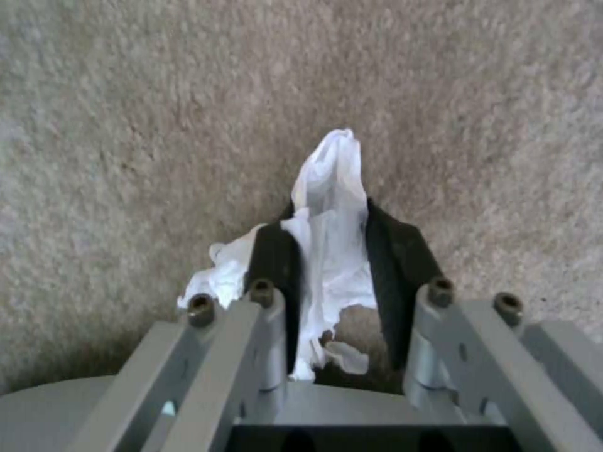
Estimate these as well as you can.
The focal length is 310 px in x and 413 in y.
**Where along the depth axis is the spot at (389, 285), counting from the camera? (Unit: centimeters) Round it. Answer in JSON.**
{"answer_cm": 9}

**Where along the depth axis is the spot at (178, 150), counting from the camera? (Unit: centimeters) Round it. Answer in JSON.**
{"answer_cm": 12}

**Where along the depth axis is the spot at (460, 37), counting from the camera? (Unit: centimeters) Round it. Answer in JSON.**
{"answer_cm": 9}

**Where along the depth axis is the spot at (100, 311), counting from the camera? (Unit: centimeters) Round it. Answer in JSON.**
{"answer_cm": 17}

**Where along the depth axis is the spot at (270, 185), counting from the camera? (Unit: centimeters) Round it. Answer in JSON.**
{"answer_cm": 12}

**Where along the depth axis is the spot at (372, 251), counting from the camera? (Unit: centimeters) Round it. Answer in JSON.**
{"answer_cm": 11}

